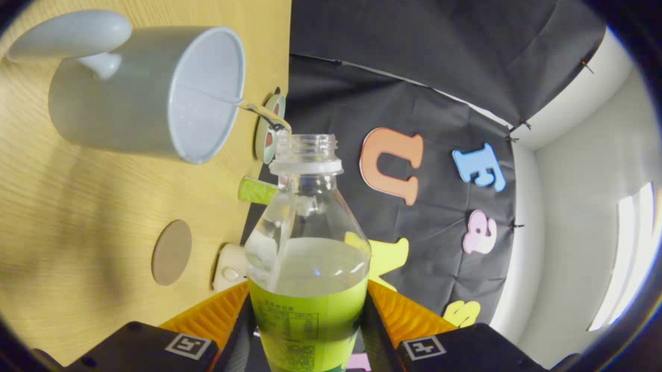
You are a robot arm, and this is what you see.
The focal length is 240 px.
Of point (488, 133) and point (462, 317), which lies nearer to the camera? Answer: That would be point (462, 317).
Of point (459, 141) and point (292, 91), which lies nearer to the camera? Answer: That would be point (292, 91).
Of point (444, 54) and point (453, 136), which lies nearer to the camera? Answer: That would be point (444, 54).
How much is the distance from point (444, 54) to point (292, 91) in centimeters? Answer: Looks like 66.2 centimeters.
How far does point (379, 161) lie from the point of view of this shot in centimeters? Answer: The camera is 88.4 centimeters from point (379, 161).
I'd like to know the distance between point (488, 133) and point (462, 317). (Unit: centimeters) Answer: Roughly 110.6 centimeters in a straight line.
